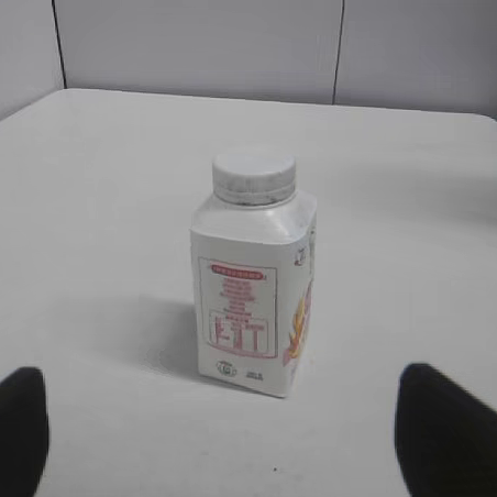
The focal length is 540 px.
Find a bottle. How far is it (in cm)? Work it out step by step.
Location: (253, 300)
Edges: (247, 388), (256, 152)
Span in the image = sqrt((256 - 247)^2 + (388 - 152)^2) = 236 px
Real span ≈ 13.7 cm
Distance from the camera = focal length * real span / span in the image = 540 * 13.7 / 236 = 31.3 cm
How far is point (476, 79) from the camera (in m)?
0.717
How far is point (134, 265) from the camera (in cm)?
42.3
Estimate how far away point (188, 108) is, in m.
0.755
